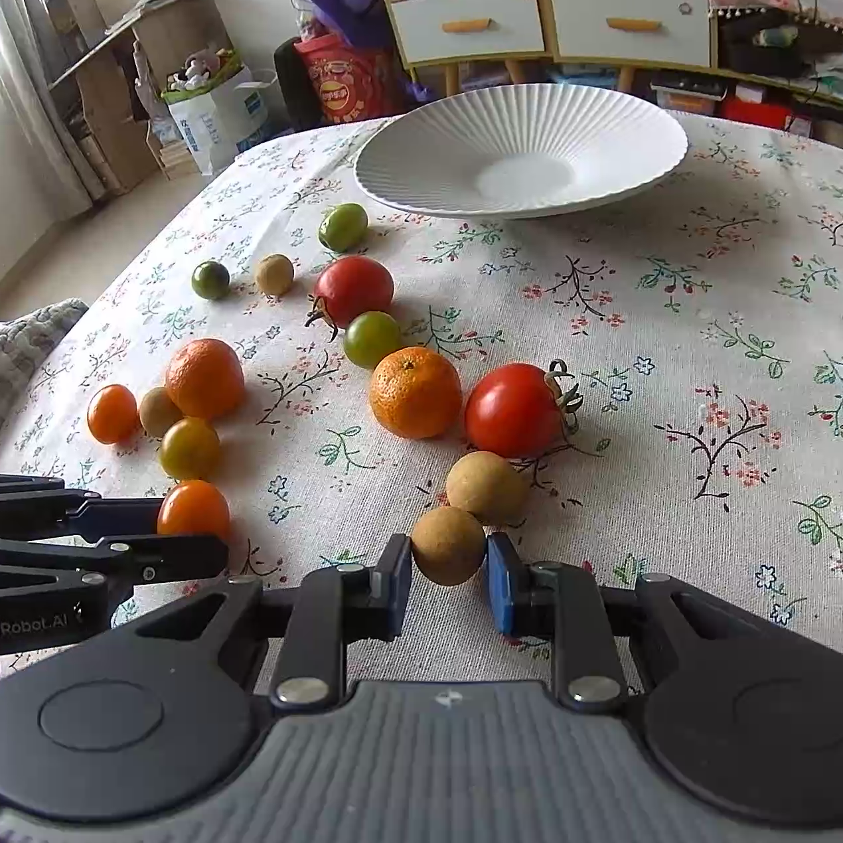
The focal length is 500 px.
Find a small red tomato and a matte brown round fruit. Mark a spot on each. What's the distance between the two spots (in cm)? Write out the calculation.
Small red tomato: pixel (512, 409), depth ≈ 17.1 cm
Matte brown round fruit: pixel (445, 536), depth ≈ 13.5 cm
Offset across the image ≈ 4.3 cm
Depth offset = 17.1 - 13.5 = 3.6 cm
Distance = √(offset across the image² + depth offset²) = √(4.3² + 3.6²) = 5.6 cm
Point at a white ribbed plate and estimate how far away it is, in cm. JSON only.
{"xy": [508, 152], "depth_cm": 31.2}
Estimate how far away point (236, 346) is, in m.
0.269
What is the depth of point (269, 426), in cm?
22.7
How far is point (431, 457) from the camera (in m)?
0.196
